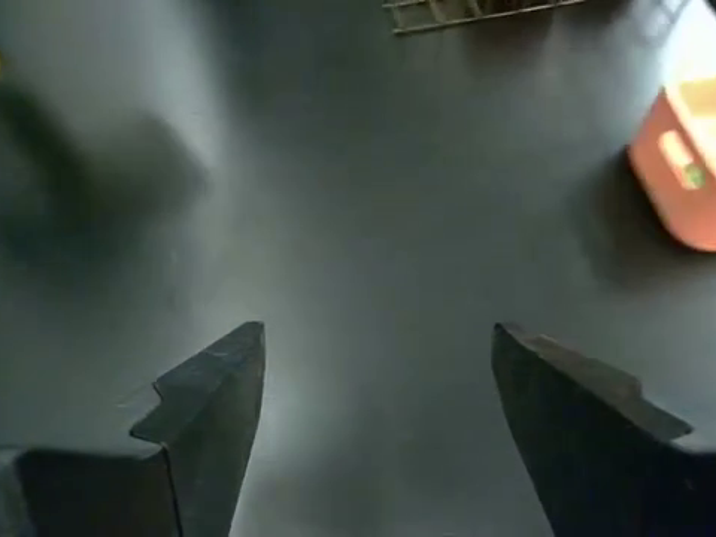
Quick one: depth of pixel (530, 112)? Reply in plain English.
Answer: From the viewpoint of this photo, pixel (530, 112) is 0.315 m away.
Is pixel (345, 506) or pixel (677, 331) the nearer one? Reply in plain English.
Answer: When pixel (345, 506) and pixel (677, 331) are compared by distance to the camera, the closer is pixel (345, 506).
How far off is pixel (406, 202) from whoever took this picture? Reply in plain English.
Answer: The depth at pixel (406, 202) is 0.288 m.
